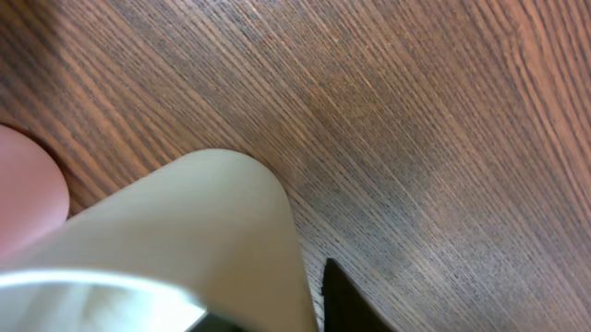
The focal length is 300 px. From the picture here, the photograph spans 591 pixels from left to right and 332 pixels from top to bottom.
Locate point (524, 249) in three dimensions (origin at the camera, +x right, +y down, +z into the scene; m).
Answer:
(0.107, 0.039, 0.140)

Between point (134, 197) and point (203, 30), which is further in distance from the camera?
point (203, 30)

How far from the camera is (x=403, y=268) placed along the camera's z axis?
0.469 ft

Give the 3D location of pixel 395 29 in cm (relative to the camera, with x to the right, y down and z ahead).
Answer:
(3.5, -4.9, 10.6)

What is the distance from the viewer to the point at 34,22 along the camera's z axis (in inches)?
4.14

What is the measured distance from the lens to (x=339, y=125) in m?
0.12

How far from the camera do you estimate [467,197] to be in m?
0.13

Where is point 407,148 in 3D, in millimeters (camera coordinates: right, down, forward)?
(45, -8, 122)

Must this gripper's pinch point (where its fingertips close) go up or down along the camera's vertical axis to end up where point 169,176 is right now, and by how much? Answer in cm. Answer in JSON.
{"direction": "up", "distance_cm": 3.1}

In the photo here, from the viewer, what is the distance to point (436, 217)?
133mm

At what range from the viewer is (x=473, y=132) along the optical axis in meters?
0.12

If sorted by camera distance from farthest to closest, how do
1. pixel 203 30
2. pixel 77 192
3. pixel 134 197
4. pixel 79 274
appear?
pixel 77 192, pixel 203 30, pixel 134 197, pixel 79 274

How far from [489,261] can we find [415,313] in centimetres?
4.5

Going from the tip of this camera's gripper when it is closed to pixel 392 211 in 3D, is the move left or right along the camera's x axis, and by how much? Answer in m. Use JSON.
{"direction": "right", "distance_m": 0.044}

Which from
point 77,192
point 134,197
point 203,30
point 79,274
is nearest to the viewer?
point 79,274

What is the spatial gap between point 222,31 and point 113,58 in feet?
0.14

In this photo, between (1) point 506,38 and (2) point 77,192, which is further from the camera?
(2) point 77,192

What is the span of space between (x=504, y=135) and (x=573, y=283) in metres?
0.09

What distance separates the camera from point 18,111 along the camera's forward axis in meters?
0.12

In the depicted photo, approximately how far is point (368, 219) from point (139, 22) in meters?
0.12

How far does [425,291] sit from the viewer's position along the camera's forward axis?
14.8 cm

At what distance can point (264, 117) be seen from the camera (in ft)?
0.38

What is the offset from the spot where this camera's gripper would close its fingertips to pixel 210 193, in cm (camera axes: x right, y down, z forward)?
(-2.4, -2.6, -1.0)

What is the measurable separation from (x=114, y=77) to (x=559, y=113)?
172 millimetres

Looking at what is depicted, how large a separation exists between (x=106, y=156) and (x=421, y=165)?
0.13m

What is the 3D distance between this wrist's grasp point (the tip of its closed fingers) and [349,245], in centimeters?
5.0
